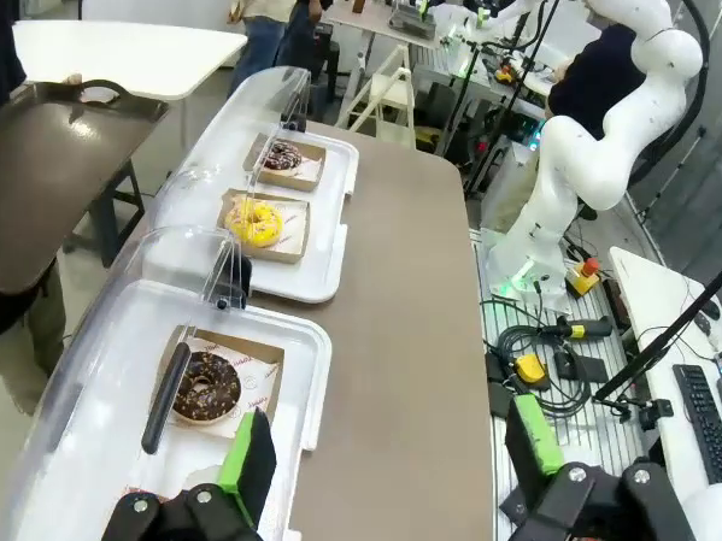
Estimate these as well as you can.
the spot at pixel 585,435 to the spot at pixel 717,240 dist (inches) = 101.3
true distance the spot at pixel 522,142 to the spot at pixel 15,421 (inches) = 106.5
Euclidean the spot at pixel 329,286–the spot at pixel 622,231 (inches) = 117.0
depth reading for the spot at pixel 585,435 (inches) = 30.7
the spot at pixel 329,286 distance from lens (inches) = 25.0
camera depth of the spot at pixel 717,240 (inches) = 90.3
